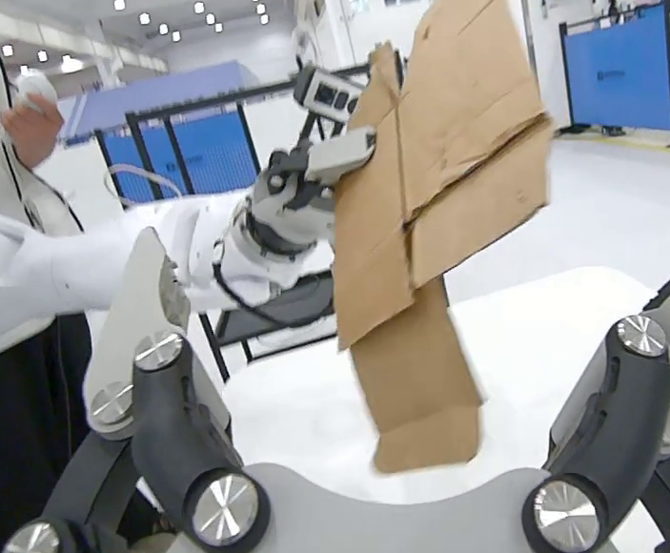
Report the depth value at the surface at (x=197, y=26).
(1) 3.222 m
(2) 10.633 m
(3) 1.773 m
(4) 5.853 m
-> (4)
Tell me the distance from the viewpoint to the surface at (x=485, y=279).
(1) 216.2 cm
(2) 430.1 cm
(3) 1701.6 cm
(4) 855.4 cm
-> (1)
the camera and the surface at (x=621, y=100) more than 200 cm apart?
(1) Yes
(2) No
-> (1)
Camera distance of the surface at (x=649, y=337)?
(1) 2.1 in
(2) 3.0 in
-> (2)
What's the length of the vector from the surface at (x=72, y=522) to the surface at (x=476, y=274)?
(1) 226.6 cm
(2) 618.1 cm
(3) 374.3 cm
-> (1)
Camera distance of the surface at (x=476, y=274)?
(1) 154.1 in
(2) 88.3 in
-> (2)
